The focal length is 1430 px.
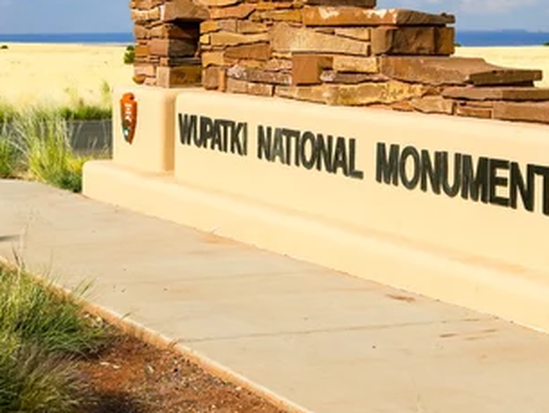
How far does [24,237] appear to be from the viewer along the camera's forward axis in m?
12.0

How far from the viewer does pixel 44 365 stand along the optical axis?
6.73 meters

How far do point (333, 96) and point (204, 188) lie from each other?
235 cm

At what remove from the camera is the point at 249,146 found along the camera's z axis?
40.7 feet

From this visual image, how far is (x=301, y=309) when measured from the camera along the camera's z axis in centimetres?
900

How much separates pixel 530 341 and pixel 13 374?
307cm

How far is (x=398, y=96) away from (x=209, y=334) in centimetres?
313

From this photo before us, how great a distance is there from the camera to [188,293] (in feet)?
31.3

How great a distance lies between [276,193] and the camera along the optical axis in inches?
471

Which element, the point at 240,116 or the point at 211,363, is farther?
the point at 240,116

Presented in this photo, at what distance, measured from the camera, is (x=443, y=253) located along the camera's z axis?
375 inches

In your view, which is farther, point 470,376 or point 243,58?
point 243,58

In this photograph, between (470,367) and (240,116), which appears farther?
(240,116)

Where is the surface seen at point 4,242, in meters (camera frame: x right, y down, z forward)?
(-2.26, 0.30, 11.86)

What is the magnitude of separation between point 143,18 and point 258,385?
8.59 metres

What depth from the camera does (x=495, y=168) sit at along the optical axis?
9200 millimetres

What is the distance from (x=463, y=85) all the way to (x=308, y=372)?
10.6 ft

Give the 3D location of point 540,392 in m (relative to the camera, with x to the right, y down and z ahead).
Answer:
(1.29, 0.89, 7.01)

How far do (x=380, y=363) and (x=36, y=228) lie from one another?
587 centimetres

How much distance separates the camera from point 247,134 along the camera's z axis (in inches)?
488

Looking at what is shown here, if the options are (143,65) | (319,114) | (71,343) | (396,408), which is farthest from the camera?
(143,65)

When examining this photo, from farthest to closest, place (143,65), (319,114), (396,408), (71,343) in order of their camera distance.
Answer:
(143,65) → (319,114) → (71,343) → (396,408)

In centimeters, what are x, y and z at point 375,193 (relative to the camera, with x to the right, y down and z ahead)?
(74, -9, 1050)
